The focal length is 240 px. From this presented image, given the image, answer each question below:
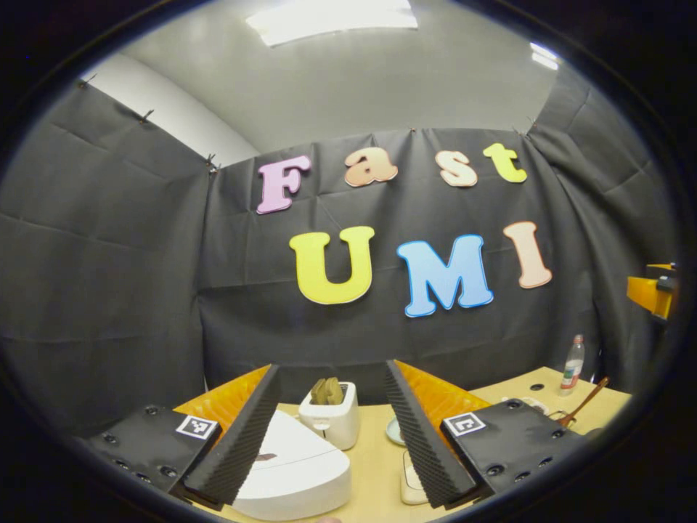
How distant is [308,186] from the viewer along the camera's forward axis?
1.079 m

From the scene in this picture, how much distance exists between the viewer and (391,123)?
2393 millimetres

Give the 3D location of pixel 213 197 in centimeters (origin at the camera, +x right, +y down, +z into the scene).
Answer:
(-82.3, -45.2, 120.0)

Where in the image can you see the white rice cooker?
(292, 472)

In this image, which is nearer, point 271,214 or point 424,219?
point 424,219

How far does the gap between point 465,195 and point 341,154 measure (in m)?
0.670

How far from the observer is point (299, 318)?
89.6 centimetres

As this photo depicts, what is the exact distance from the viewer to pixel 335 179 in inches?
41.80

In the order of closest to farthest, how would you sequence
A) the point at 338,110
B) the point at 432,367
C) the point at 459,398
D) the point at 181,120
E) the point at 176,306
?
1. the point at 459,398
2. the point at 432,367
3. the point at 176,306
4. the point at 181,120
5. the point at 338,110

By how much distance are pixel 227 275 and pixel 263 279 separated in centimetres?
21.0

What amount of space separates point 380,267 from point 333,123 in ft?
8.461

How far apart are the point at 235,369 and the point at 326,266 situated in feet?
2.249

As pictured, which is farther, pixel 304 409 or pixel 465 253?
pixel 465 253

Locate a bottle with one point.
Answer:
[573, 355]

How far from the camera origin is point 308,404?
459 mm

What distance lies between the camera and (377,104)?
2.078 meters

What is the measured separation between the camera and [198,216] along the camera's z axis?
111.1cm

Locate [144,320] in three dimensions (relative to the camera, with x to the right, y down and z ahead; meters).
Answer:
(-0.835, 0.279, 0.650)

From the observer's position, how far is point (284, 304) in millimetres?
917

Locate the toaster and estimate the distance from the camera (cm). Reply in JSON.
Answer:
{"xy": [332, 421], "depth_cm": 39.6}
